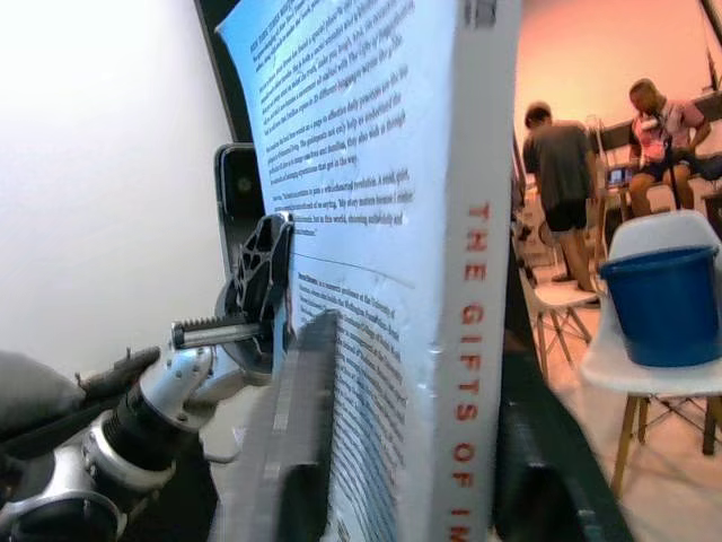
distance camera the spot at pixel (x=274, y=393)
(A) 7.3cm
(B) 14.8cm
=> A
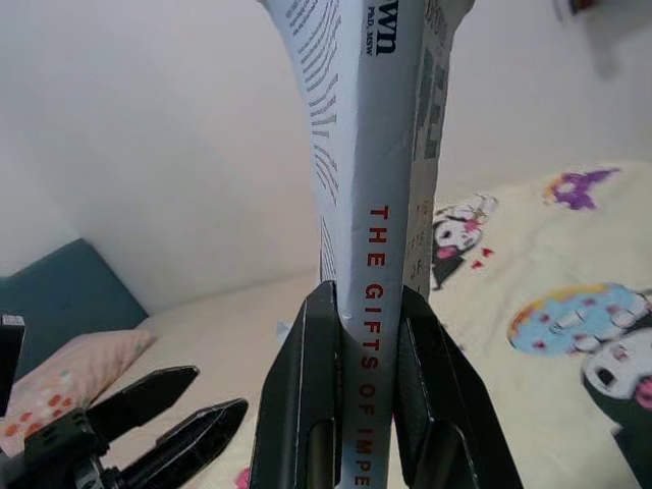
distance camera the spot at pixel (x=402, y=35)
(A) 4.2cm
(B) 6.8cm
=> B
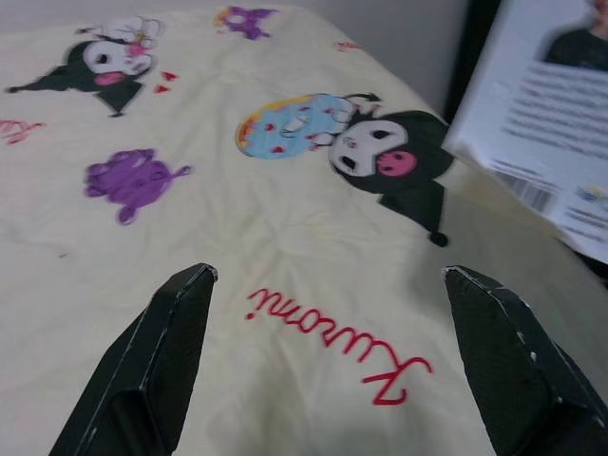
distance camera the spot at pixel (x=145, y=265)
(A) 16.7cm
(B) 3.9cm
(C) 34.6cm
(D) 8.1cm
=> C
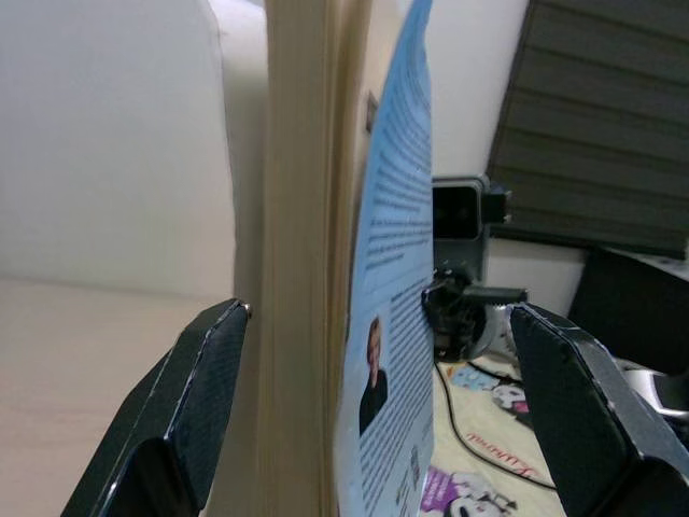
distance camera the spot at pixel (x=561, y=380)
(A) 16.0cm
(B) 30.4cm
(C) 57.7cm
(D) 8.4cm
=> D
